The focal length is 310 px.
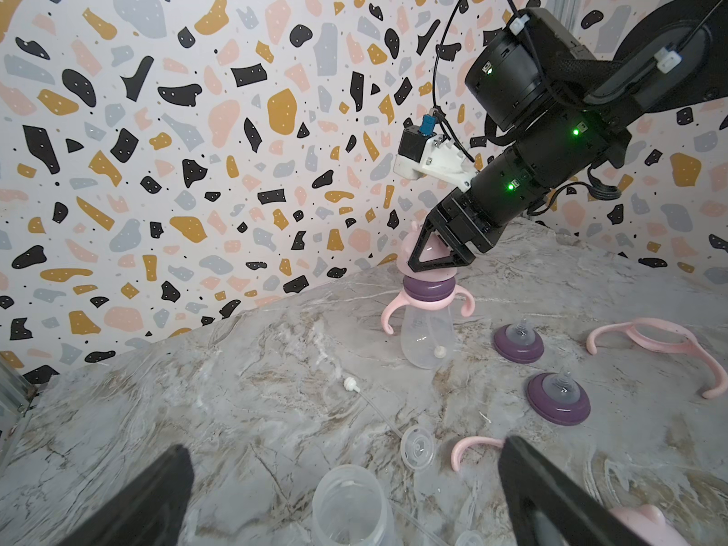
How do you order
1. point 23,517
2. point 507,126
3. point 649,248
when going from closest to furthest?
1. point 507,126
2. point 23,517
3. point 649,248

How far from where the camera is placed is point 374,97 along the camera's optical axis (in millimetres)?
584

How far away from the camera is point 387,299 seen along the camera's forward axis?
0.619m

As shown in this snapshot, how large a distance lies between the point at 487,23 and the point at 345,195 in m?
0.408

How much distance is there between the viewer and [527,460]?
0.270 feet

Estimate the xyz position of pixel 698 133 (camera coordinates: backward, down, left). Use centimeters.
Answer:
(-58.1, -22.3, -56.8)

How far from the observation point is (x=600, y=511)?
0.067m

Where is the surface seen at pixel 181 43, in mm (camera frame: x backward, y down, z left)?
(-422, -303, 261)

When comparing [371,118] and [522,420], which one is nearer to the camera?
[522,420]

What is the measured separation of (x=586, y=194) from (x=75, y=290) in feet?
3.477

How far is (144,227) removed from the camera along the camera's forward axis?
0.489m

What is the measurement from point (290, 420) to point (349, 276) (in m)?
0.342

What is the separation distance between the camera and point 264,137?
523mm

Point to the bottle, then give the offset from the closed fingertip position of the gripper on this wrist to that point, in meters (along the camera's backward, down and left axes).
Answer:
(427, 337), offset (-0.387, 0.041, -0.102)

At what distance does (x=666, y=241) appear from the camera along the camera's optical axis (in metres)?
0.657

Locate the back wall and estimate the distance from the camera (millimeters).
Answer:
(192, 142), 475 millimeters

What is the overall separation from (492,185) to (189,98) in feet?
1.471

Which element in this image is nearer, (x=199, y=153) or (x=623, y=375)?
(x=623, y=375)

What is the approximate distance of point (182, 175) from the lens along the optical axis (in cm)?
48.6
